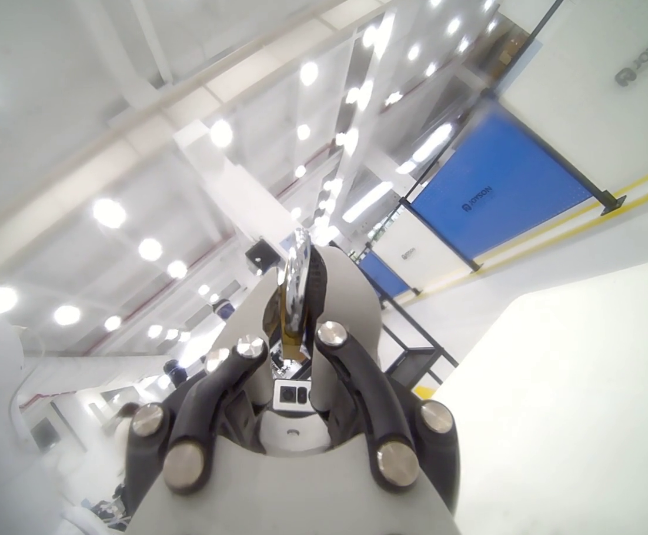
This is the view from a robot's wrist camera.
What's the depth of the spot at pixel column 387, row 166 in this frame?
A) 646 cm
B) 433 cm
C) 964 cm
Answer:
A
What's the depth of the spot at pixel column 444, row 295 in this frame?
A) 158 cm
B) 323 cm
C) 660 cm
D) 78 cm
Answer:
B
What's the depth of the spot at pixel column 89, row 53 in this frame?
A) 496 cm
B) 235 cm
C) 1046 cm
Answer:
B
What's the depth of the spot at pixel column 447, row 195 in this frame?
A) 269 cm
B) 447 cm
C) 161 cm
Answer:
A
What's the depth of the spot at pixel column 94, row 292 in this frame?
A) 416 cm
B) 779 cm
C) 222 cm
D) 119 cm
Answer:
A
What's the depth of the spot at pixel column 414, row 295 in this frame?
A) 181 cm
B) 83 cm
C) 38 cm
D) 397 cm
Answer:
D
